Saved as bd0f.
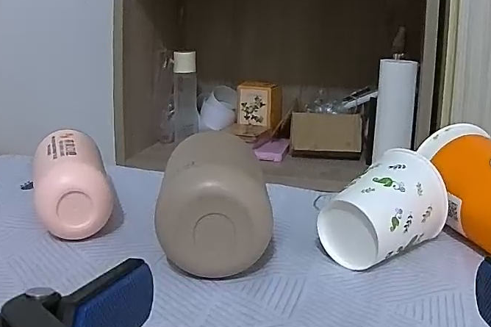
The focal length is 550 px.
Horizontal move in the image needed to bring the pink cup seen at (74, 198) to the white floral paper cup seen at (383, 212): right.
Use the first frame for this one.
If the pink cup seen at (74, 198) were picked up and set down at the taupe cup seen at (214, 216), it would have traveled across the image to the right.
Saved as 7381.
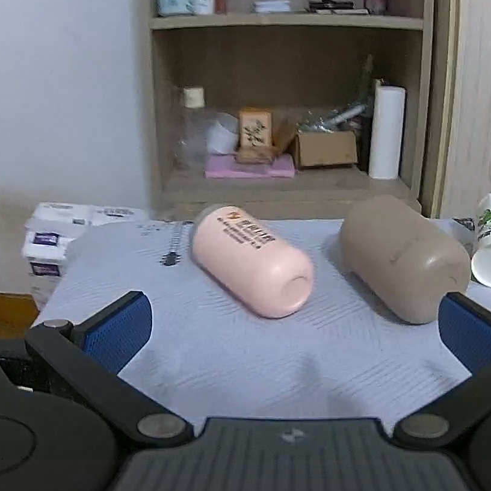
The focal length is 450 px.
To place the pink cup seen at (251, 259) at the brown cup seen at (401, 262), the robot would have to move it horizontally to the right in the image.
